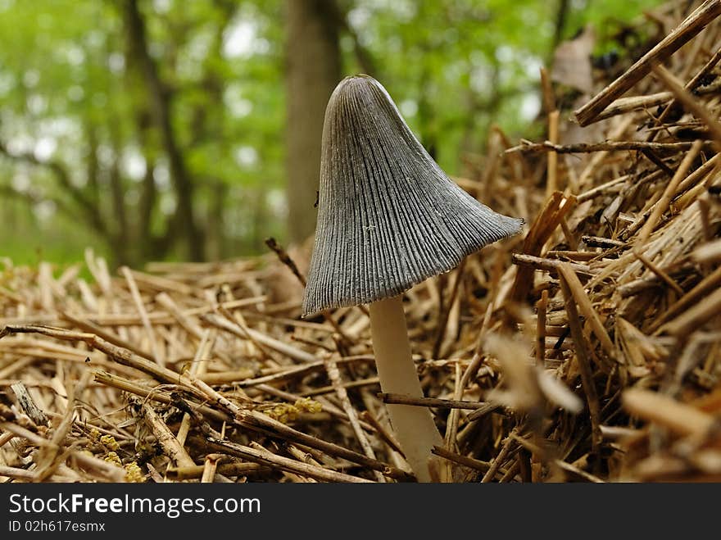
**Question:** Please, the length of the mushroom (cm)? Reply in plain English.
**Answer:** I make the mushroom about 7.8 centimeters.

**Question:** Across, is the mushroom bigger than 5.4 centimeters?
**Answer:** No.

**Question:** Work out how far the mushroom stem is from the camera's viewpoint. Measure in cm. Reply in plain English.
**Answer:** It's about 17.8 centimeters away.

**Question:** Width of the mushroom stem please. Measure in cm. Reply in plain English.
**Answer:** It's about 0.7 centimeters across.

